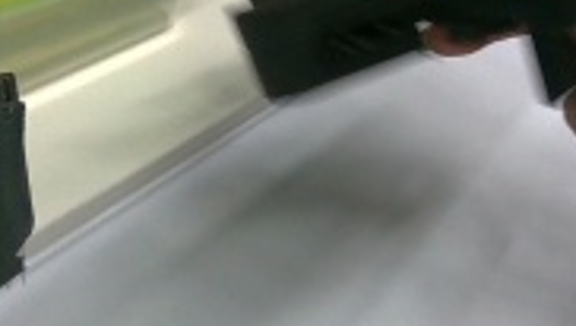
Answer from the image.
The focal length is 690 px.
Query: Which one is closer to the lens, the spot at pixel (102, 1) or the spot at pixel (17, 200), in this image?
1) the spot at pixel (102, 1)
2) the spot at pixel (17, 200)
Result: 2
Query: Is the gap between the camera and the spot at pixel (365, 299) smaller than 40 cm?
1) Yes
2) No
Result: 1
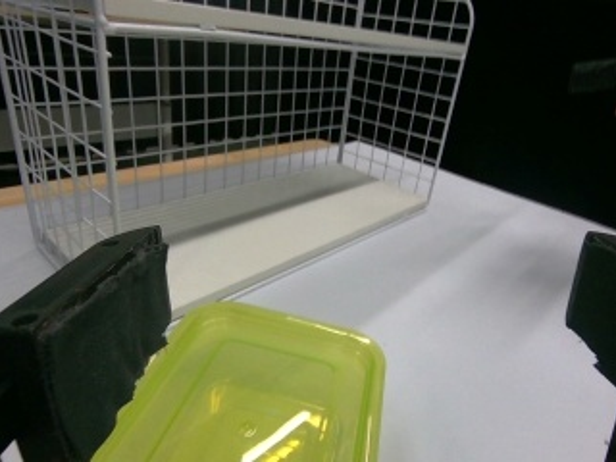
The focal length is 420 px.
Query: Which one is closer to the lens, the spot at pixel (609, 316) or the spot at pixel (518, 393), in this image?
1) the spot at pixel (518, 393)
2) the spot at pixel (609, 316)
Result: 2
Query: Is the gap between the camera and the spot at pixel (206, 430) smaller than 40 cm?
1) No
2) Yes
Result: 2
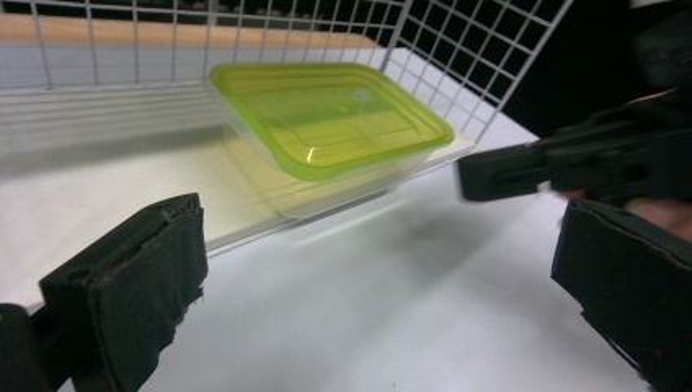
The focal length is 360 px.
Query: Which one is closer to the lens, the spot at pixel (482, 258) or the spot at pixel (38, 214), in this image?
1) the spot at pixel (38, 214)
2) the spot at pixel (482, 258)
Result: 1
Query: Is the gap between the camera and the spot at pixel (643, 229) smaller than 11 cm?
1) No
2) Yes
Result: 2
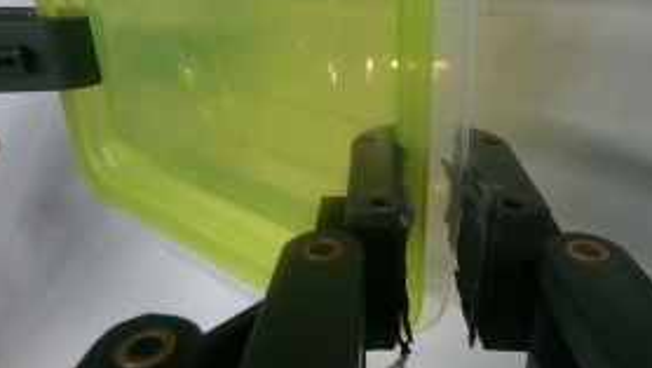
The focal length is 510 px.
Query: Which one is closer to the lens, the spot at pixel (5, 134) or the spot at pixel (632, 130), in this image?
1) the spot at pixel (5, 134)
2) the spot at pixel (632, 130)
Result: 2
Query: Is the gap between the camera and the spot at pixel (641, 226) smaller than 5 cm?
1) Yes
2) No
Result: 2
